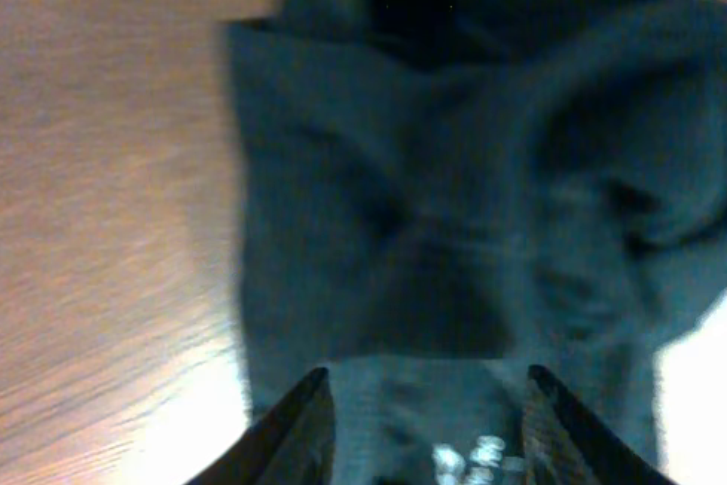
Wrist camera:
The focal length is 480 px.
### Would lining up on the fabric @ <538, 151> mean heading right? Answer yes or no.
yes

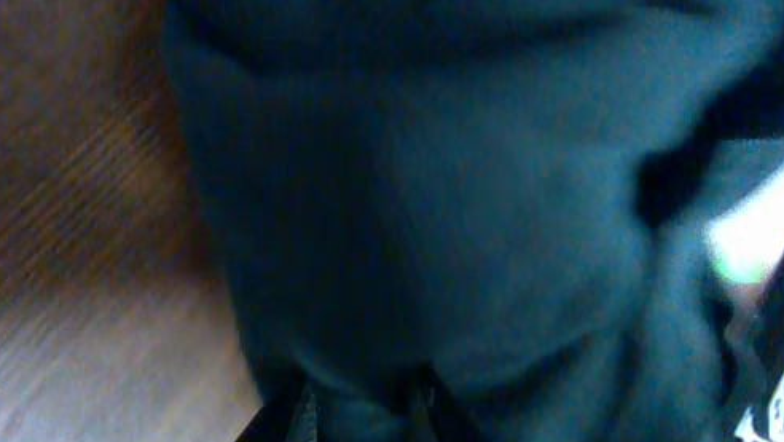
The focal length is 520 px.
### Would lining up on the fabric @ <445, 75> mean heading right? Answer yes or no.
yes

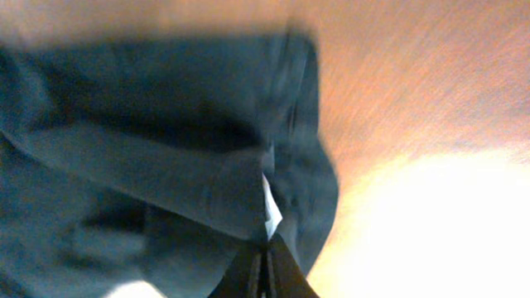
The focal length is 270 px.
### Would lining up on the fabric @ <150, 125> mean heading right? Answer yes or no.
no

